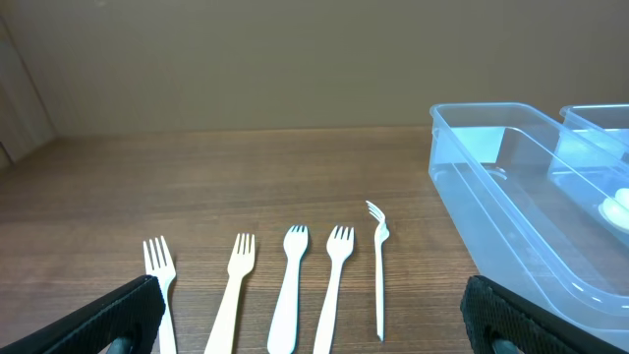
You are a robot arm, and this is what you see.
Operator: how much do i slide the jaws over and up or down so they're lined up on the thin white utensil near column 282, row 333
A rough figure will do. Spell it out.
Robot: Twenty-six millimetres to the left, one hundred fifty-seven millimetres down
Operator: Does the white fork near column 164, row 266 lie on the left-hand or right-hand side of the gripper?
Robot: Left
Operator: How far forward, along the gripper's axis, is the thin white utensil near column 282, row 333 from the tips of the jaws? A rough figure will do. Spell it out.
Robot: One hundred seven millimetres
